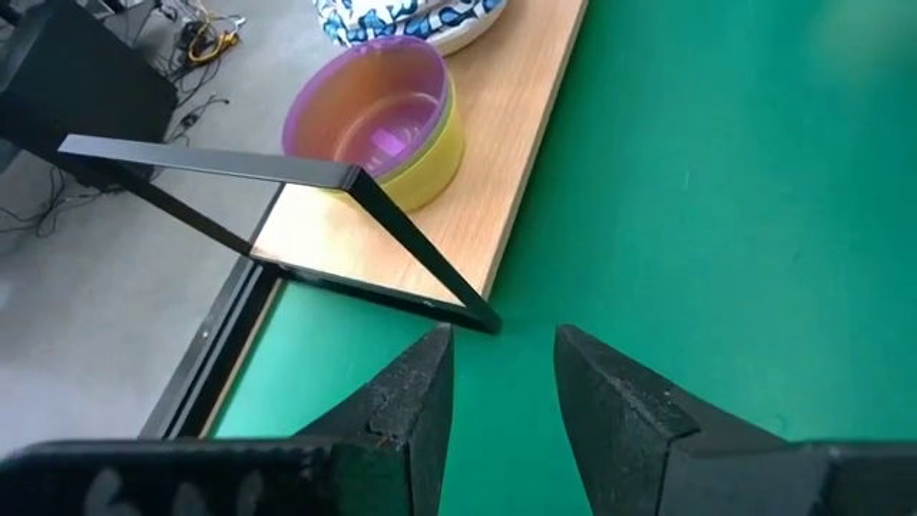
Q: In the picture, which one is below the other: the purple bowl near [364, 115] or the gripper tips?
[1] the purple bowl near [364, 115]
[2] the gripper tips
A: [2] the gripper tips
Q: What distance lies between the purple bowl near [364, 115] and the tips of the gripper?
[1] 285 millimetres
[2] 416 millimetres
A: [1] 285 millimetres
